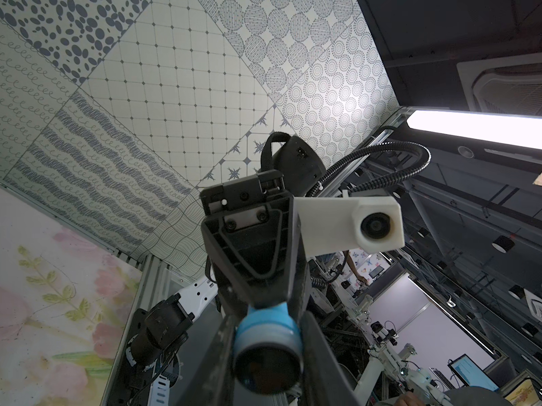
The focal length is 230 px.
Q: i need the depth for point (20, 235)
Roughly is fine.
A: 47 centimetres
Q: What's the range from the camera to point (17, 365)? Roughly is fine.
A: 34 centimetres
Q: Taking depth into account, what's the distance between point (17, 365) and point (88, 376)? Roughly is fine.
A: 10 centimetres
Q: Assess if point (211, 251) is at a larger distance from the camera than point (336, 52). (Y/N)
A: N
